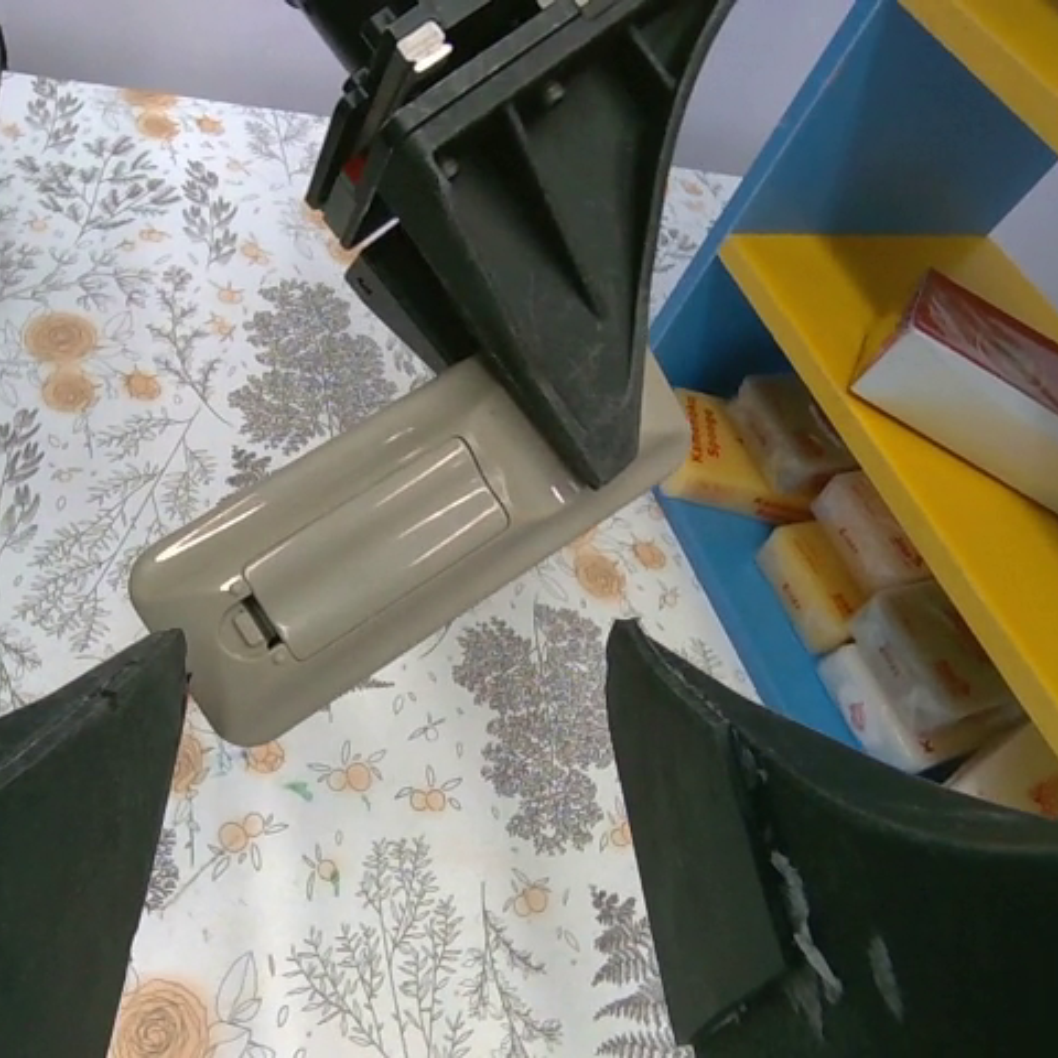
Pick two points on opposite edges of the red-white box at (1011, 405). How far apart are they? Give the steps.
Physical size: about 6.3 cm
Endpoints: (976, 466), (1051, 339)
Size in the image = sqrt((1051 - 976)^2 + (466 - 339)^2) = 147 px
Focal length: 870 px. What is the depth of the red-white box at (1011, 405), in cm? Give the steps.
Distance = focal length * physical size / size in the image = 870 * 6.3 / 147 = 37.3 cm
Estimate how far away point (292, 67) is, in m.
0.665
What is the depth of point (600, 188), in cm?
18.4
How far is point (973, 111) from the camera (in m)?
0.421
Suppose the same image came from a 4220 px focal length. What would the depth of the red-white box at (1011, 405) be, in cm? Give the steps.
Distance = focal length * physical size / size in the image = 4220 * 6.3 / 147 = 180.9 cm
